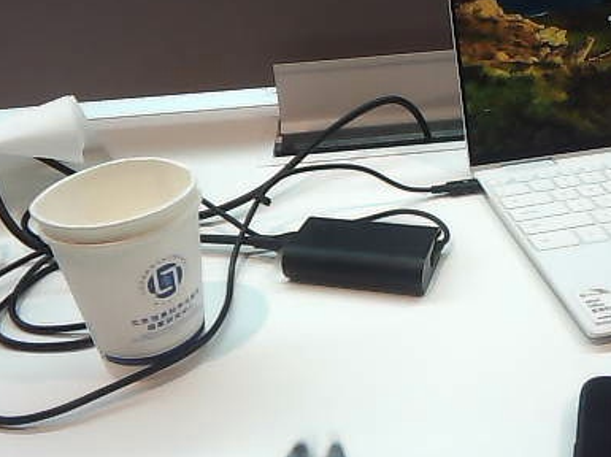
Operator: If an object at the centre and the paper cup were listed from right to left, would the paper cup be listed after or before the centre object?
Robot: After.
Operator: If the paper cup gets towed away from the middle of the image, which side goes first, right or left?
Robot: Left.
